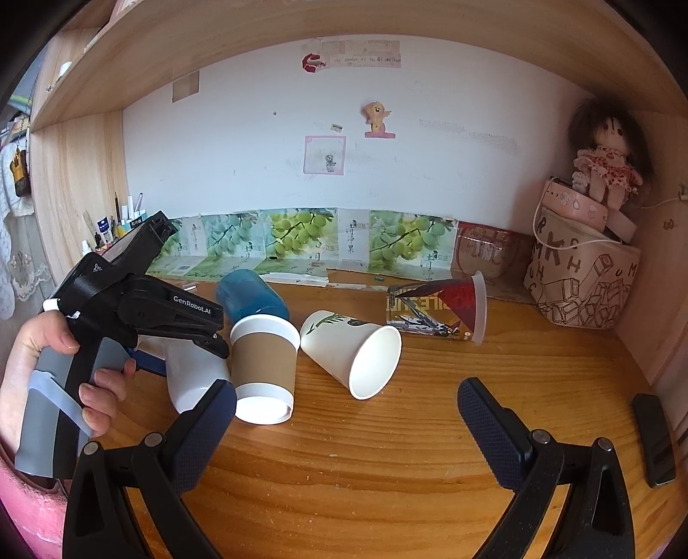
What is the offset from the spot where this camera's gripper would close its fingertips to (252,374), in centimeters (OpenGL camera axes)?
(-7.9, -2.1, -7.2)

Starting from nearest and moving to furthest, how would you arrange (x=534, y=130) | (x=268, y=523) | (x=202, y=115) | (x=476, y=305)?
(x=268, y=523) < (x=476, y=305) < (x=534, y=130) < (x=202, y=115)

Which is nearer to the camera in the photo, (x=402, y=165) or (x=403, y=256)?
(x=402, y=165)

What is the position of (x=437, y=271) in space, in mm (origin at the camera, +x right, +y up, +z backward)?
(164, 59, -466)

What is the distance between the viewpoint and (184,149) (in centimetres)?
41.4

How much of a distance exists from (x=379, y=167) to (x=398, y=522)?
0.46 m

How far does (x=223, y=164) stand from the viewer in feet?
1.41

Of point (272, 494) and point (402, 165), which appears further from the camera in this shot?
point (402, 165)

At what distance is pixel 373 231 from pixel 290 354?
299mm

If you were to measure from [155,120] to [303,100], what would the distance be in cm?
37.4

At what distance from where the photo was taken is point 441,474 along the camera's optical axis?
174mm

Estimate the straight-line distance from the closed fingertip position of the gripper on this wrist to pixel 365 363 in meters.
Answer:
0.09

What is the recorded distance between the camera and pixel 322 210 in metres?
0.46

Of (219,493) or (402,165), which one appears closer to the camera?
(219,493)

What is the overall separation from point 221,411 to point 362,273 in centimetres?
39.6

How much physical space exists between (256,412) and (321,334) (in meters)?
0.09

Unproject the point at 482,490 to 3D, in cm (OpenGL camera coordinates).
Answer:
(10.9, -15.2, -15.5)

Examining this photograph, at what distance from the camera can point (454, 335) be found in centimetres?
28.6

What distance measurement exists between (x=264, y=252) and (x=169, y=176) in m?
0.31

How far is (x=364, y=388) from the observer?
0.765ft

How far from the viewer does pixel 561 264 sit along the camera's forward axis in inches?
11.96

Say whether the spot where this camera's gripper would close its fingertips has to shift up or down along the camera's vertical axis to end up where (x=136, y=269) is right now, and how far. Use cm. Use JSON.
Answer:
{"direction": "up", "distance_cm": 6.0}

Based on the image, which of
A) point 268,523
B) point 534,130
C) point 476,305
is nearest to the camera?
point 268,523

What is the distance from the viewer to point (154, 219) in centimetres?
16.6

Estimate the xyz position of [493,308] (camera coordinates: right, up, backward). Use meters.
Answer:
(0.231, -0.007, -0.376)

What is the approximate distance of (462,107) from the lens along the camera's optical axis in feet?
1.03

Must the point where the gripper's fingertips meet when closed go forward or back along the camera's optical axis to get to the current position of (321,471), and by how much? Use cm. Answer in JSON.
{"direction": "forward", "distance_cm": 5.2}
